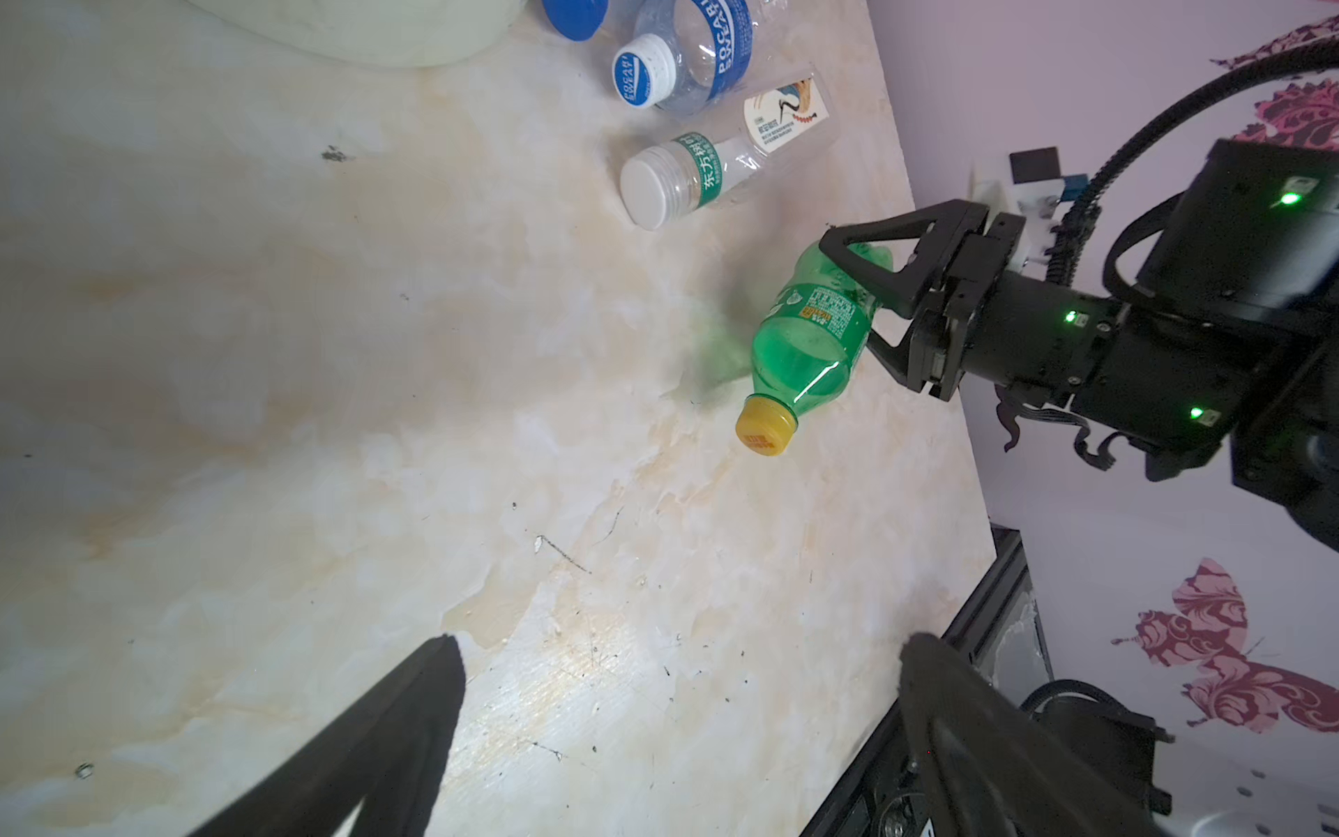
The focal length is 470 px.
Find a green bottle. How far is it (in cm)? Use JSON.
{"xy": [811, 335], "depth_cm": 27.0}
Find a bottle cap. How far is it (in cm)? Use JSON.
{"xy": [764, 428], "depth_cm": 26.5}
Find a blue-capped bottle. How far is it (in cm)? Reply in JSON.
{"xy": [690, 54], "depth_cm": 26.8}
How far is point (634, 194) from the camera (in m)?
0.273
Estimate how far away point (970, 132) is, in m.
0.555
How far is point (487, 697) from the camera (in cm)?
20.3
